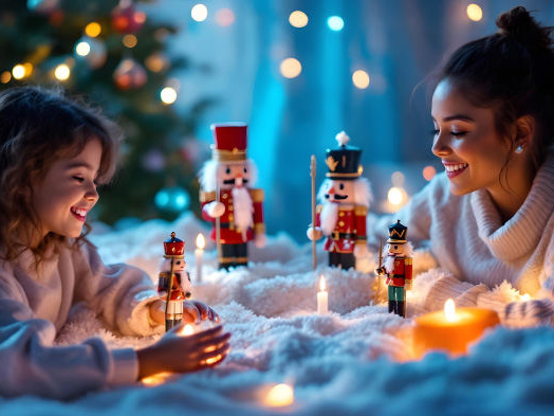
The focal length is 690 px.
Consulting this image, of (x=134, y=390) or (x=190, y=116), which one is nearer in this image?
(x=134, y=390)

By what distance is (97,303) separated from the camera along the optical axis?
5.43 ft

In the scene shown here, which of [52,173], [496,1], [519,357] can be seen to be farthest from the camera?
[496,1]

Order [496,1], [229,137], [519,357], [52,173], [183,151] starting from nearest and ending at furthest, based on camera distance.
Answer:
[519,357], [52,173], [229,137], [496,1], [183,151]

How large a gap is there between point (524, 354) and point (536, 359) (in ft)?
0.10

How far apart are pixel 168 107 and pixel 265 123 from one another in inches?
16.7

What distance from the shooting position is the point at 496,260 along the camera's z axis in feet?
5.90

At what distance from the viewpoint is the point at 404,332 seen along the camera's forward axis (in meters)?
1.42

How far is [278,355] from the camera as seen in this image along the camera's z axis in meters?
1.31

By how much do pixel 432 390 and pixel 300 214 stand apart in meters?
1.99

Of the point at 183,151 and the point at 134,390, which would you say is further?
the point at 183,151

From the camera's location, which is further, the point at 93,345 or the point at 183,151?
the point at 183,151

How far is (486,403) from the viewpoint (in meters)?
1.00

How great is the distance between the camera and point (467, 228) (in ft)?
6.31

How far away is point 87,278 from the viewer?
165cm

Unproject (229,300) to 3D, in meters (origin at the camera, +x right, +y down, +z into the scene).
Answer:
(-0.13, 0.25, 1.89)

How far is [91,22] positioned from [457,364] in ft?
7.12

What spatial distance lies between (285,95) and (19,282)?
66.2 inches

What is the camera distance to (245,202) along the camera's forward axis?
81.5 inches

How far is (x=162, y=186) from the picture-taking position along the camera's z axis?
2.95m

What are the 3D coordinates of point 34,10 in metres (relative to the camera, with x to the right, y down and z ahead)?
(-0.91, -0.74, 2.55)

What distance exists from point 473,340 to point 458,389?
0.84 feet

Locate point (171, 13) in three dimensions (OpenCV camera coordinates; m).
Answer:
(-0.46, -0.84, 2.98)
